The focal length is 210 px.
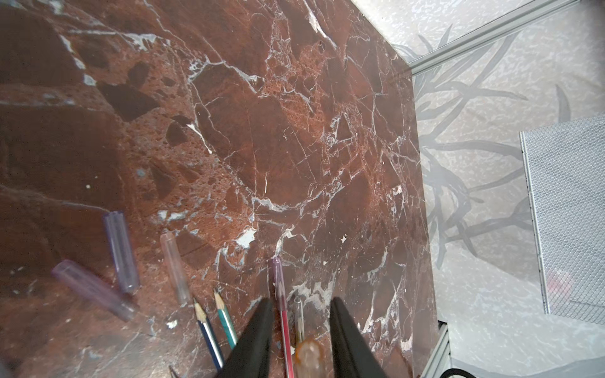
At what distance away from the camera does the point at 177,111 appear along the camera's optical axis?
166mm

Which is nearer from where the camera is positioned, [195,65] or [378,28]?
[195,65]

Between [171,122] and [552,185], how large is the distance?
722mm

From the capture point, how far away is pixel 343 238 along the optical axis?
304mm

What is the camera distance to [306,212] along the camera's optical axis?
0.841ft

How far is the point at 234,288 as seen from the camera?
0.18 m

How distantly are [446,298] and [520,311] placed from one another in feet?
0.50

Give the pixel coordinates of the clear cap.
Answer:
(309, 357)

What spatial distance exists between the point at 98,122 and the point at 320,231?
0.23 m

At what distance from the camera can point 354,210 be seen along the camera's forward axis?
33.2 centimetres

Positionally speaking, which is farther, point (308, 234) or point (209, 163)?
point (308, 234)

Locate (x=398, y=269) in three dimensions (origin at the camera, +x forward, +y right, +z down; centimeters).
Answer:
(42.5, 19.6, 15.3)

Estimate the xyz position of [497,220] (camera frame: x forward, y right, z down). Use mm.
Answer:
(543, 506, 77)

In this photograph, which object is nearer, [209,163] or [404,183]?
[209,163]

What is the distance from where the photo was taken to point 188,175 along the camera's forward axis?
0.548ft

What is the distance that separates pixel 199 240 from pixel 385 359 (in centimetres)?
37.1

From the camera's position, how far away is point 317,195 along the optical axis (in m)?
0.27

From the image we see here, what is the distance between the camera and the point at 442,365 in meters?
0.56
